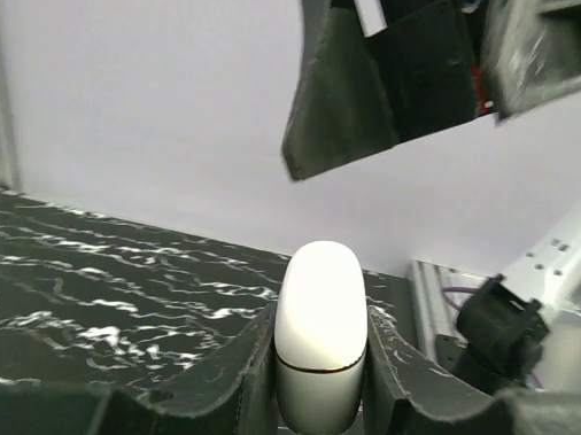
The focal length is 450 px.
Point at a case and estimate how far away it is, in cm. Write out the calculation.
Location: (322, 324)
Endpoints: (273, 339), (366, 339)
Apparent size = 366 - 273 = 93 px
Actual size ~ 2.2 cm
Distance = focal length * actual size / apparent size = 450 * 2.2 / 93 = 10.6 cm
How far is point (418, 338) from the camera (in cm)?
63.0
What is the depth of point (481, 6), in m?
0.18
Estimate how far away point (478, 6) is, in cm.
18.1
